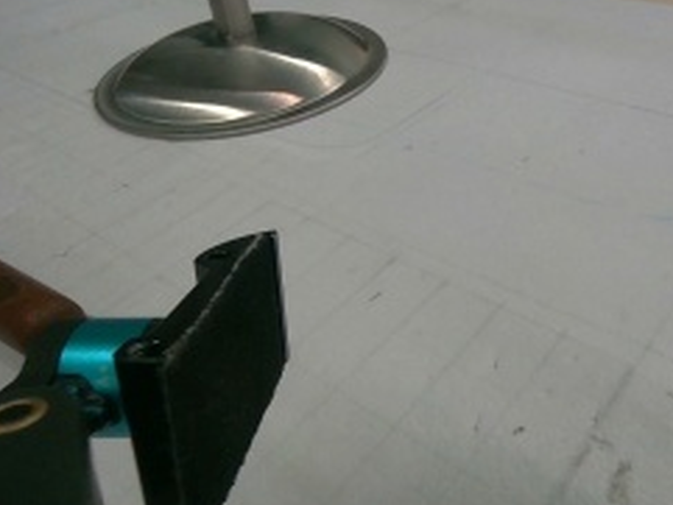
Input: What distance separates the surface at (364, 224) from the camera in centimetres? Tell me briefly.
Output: The surface at (364, 224) sits 20.9 centimetres from the camera.
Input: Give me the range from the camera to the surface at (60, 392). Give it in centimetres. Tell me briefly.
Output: Looking through the camera, the surface at (60, 392) is about 7.0 centimetres away.
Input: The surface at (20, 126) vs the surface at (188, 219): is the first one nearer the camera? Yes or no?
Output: No
